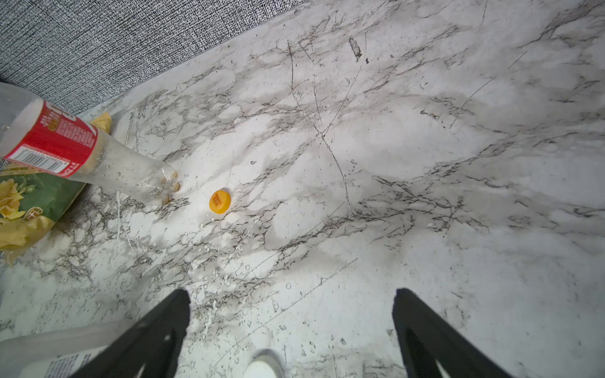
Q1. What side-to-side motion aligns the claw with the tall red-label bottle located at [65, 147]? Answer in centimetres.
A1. Left 22.7 cm.

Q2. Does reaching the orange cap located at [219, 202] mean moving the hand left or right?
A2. Left.

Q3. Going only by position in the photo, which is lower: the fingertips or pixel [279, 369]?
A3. Pixel [279, 369].

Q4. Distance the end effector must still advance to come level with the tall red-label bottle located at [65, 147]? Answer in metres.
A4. 0.136 m.

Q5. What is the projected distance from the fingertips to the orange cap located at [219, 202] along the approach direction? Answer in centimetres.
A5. 17.5 cm.

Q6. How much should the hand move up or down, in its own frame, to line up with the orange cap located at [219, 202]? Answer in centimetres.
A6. Down 5.7 cm.

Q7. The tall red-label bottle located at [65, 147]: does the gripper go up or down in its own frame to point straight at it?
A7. Up.

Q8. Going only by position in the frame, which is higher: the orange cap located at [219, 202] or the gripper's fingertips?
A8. The orange cap located at [219, 202].

